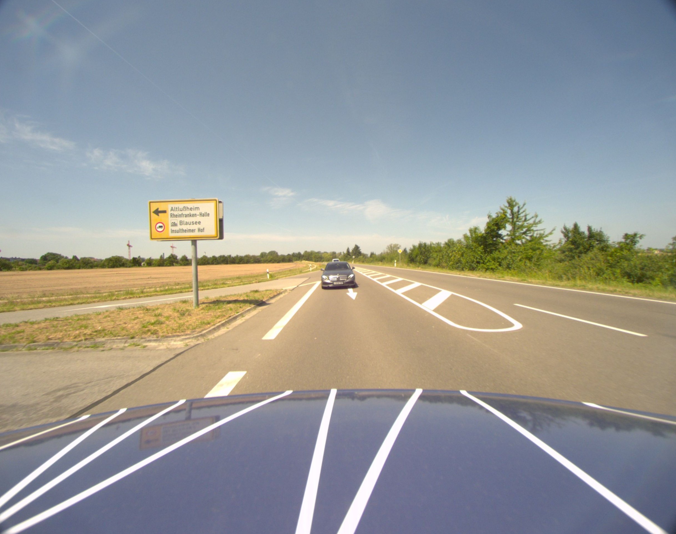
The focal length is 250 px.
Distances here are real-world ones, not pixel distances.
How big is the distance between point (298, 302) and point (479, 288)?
855 centimetres

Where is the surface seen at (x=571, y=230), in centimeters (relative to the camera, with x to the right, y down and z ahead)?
(3128, -489, 3426)

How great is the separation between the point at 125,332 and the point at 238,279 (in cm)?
2434

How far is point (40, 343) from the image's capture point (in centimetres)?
540

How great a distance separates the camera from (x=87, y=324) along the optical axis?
694cm

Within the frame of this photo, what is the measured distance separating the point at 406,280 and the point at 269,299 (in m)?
10.1

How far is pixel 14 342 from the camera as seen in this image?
553cm

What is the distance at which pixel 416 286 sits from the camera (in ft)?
45.4

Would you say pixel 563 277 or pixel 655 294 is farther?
pixel 563 277

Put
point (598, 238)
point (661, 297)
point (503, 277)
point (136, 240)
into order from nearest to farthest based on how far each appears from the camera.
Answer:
1. point (136, 240)
2. point (661, 297)
3. point (503, 277)
4. point (598, 238)

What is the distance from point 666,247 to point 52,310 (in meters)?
27.8

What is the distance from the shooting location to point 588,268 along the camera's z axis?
46.0 feet

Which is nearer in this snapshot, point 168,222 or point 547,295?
point 168,222

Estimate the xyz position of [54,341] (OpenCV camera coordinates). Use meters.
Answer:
(-6.28, 1.65, 5.49)

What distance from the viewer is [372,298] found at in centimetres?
1066

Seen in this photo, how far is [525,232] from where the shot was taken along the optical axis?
73.3 feet

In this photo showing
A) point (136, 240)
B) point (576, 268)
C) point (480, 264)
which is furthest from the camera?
point (480, 264)

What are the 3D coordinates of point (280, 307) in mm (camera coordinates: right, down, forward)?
(-2127, 1505, 9252)

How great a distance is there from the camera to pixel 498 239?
75.7 ft

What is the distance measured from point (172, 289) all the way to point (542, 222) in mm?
31271

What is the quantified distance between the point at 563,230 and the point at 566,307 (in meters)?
38.3

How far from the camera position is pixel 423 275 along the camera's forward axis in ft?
70.3

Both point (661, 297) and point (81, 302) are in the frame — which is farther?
point (81, 302)
